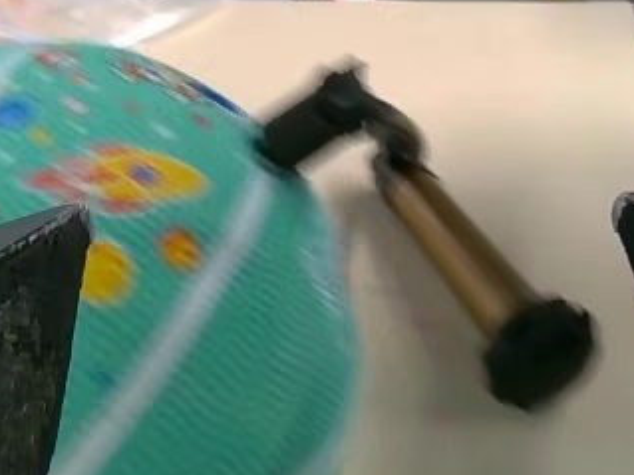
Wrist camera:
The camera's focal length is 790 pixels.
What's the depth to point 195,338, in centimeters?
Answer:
Maybe 16.3 centimeters.
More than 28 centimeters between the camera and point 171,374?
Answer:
nope
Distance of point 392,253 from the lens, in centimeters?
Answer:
It's roughly 39.7 centimeters from the lens.
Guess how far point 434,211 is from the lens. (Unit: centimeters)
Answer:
I'd estimate 37.5 centimeters.
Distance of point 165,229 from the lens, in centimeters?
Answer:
Depth: 16.5 centimeters.
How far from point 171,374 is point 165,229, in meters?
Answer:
Close to 0.030 meters.
